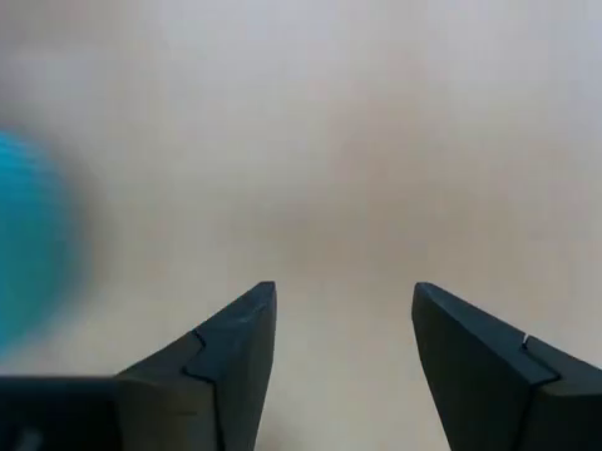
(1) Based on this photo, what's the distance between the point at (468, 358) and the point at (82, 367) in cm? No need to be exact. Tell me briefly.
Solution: The point at (468, 358) and the point at (82, 367) are 13cm apart.
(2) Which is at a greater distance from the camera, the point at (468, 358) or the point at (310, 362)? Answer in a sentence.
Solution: Comparing how far the point at (468, 358) and the point at (310, 362) are from the camera, the farther is the point at (310, 362).
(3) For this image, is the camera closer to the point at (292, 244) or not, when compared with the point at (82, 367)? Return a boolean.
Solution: True
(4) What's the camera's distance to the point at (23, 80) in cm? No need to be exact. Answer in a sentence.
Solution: The z-distance from the camera to the point at (23, 80) is 13cm.
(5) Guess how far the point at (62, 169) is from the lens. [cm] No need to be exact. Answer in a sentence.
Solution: In camera coordinates, the point at (62, 169) has a depth of 13cm.
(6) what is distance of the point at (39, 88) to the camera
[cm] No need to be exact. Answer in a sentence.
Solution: Seen from the camera, the point at (39, 88) lies at a depth of 13cm.
